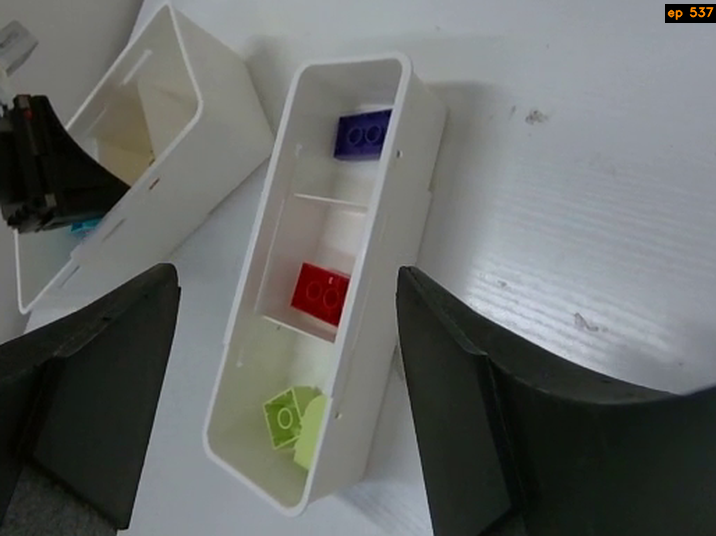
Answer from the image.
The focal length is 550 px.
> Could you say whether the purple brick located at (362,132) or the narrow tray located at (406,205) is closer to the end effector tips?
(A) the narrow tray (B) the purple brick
(A) the narrow tray
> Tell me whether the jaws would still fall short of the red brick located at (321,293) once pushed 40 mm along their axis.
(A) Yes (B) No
(A) Yes
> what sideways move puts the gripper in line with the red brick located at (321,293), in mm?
15 mm right
